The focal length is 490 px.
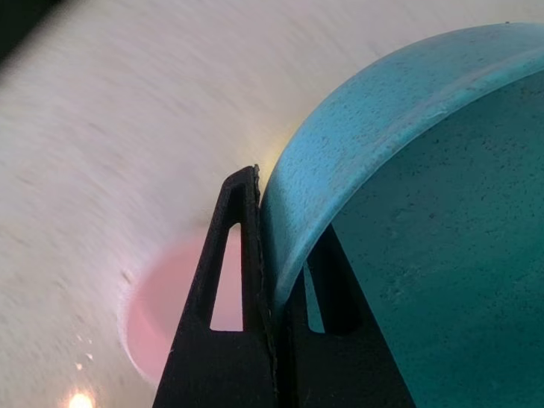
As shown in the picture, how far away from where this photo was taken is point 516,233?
17.9 cm

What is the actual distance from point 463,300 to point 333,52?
0.714ft

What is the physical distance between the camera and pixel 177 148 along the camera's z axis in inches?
12.84

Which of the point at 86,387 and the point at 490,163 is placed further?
the point at 86,387

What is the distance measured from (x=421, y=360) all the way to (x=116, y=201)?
219 millimetres

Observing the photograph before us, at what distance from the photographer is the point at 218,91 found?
1.072ft

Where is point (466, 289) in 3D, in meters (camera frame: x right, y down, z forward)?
(0.070, 0.031, 0.186)

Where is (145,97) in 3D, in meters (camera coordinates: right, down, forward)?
(-0.083, -0.070, 0.312)

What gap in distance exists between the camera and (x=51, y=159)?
11.90 inches

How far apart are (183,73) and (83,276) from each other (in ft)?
0.510

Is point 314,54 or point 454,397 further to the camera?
point 314,54

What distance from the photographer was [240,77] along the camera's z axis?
1.083 ft

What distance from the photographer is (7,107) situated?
0.287m

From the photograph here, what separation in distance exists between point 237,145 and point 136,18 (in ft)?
0.347

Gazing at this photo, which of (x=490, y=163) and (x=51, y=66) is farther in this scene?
(x=51, y=66)

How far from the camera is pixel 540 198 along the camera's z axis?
17.3cm

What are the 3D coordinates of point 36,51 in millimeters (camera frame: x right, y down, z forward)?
(-144, -94, 284)

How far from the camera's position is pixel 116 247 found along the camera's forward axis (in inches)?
12.97

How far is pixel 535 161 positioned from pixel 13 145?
0.280 m

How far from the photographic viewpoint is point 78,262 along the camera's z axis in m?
0.324

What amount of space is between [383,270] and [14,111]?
0.243 meters
